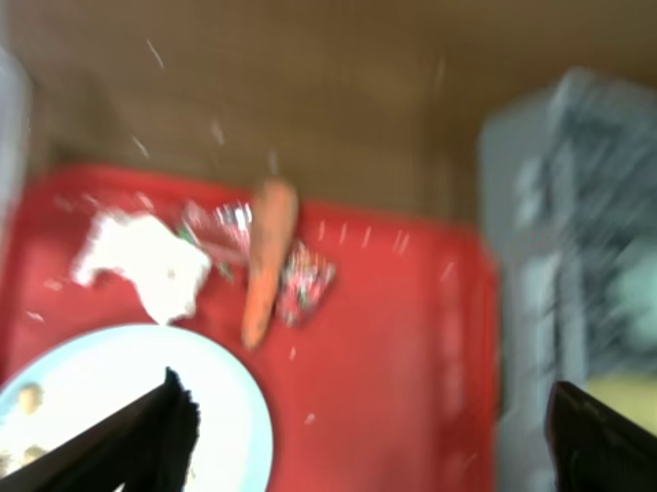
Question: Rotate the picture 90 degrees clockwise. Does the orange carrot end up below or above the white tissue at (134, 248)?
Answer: below

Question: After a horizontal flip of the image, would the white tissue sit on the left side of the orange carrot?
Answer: no

